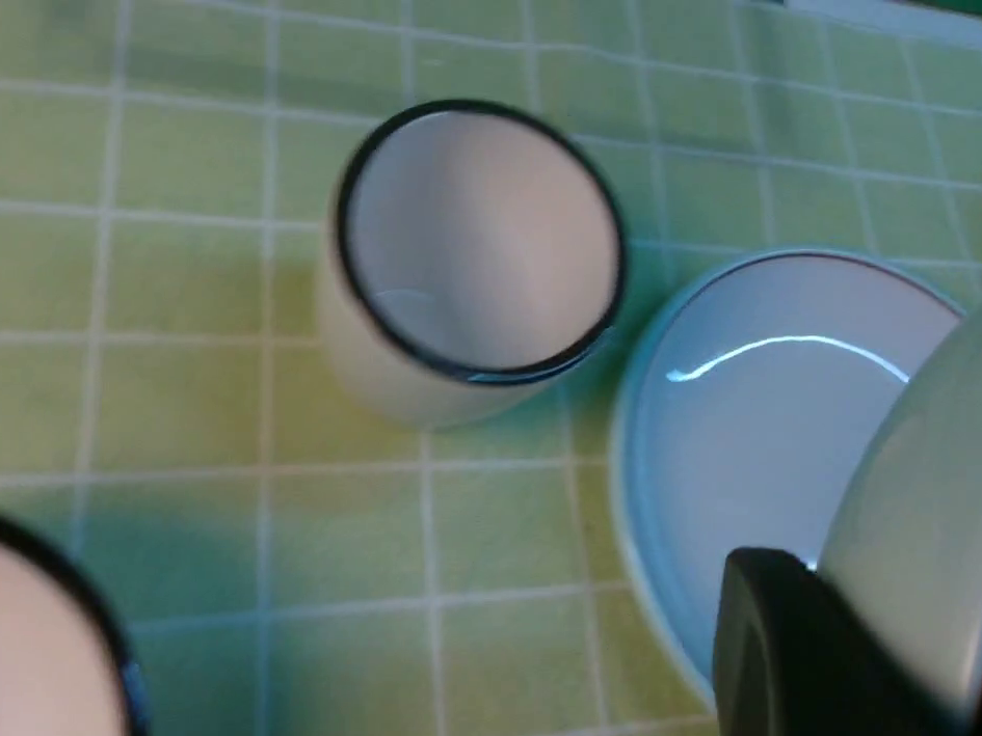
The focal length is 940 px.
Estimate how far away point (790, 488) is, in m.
0.310
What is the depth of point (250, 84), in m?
0.310
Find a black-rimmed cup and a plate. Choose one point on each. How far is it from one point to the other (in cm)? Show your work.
Black-rimmed cup: at (476, 250), depth ≈ 25.7 cm
Plate: at (753, 415), depth ≈ 31.5 cm
Gap in the image plane ≈ 10.5 cm
Depth gap = 31.5 - 25.7 = 5.8 cm
Distance = √(gap in the image plane² + depth gap²) = √(10.5² + 5.8²) = 12.0 cm
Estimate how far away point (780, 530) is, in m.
0.303
